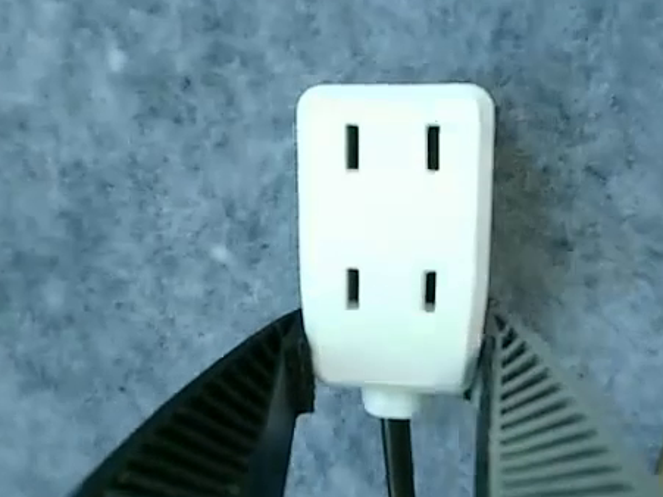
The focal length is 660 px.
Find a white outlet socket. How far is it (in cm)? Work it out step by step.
Pixel: (394, 231)
Edges: (395, 84), (395, 418)
Span in pixels = 418 - 84 = 334 px
Real span ≈ 5.8 cm
Distance from the camera = focal length × real span / span in pixels = 660 × 5.8 / 334 = 11.5 cm
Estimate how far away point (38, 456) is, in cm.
14.6
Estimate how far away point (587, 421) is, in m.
0.094
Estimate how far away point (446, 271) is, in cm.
10.7
